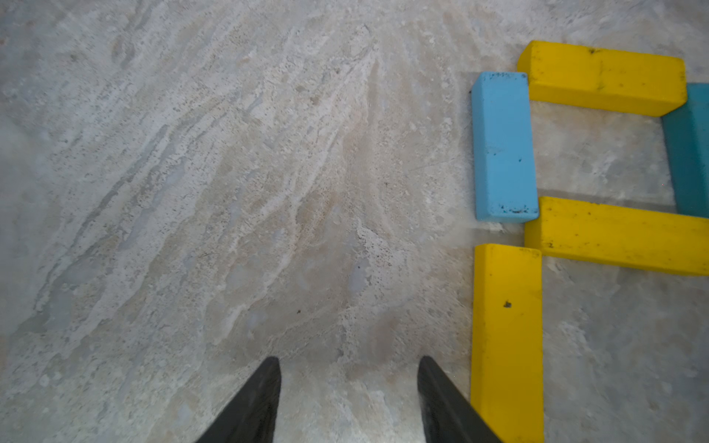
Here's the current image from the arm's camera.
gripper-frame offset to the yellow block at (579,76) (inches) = right by 5.5 / up by 3.8 / forward by 4.4
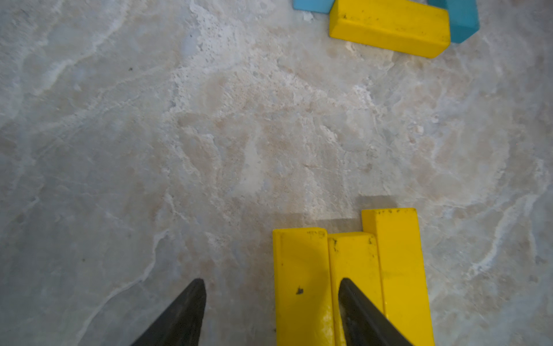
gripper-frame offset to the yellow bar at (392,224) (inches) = right by 2.9 / up by 0.4 / forward by 1.2
